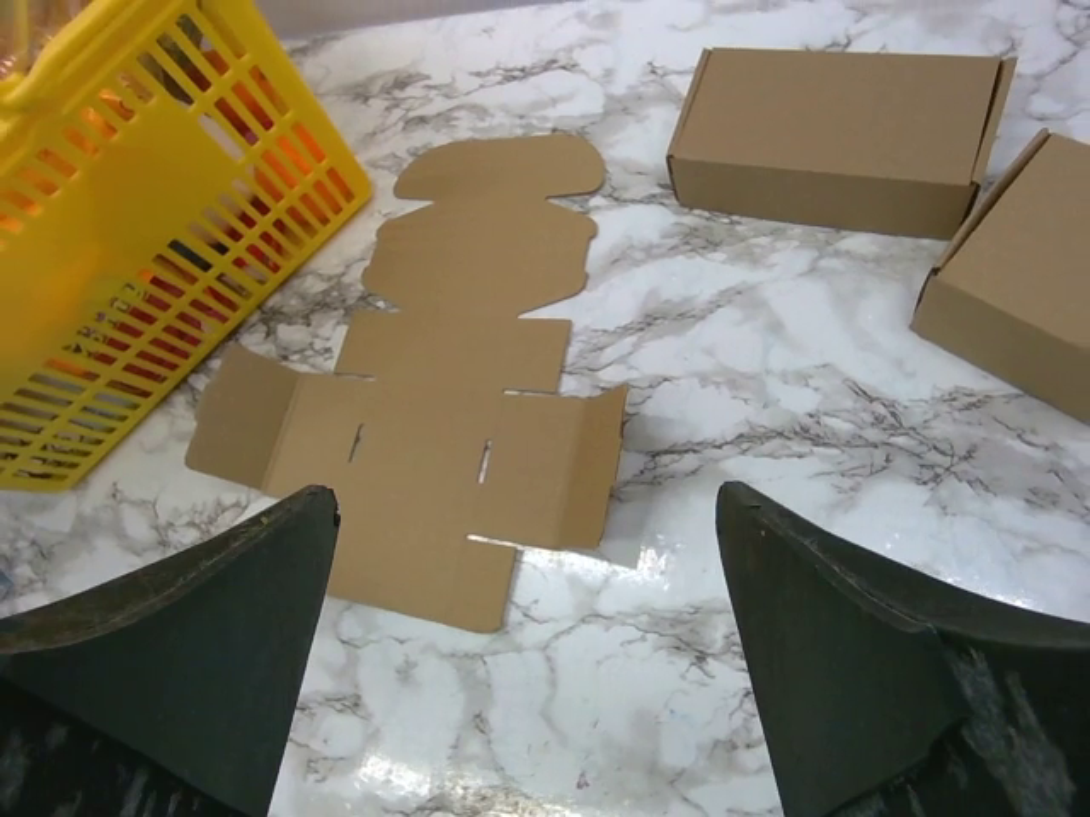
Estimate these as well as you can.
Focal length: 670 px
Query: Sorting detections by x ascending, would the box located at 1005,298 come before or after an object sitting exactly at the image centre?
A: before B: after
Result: B
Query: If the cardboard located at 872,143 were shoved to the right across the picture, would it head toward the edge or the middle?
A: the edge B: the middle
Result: A
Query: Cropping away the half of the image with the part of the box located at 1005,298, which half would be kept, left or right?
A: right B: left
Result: B
